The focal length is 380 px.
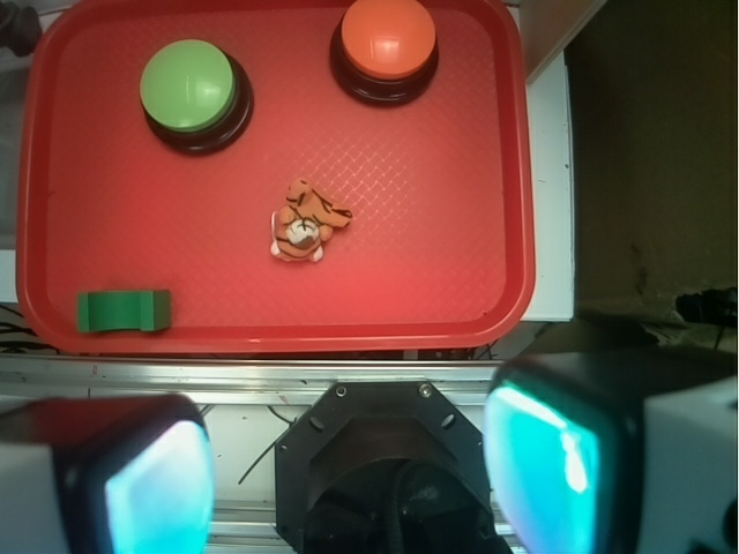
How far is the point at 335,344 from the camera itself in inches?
11.30

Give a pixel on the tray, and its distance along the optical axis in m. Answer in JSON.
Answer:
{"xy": [508, 174], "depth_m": 0.300}

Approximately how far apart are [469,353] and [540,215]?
0.126m

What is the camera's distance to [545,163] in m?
0.306

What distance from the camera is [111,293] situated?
0.259m

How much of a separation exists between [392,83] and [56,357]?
33.9 centimetres

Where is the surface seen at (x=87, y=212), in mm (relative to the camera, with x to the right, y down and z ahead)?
(-212, -56, 294)

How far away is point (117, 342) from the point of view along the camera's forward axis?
279 millimetres

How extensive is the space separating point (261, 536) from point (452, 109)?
367 mm

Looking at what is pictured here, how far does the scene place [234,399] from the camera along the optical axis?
284 mm

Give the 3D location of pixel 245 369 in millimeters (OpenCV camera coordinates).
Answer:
(-79, 65, 283)

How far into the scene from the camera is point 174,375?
0.284 metres

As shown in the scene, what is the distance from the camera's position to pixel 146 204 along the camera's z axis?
295 millimetres

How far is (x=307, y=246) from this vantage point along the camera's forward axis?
274 mm

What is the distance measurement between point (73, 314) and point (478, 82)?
1.237ft
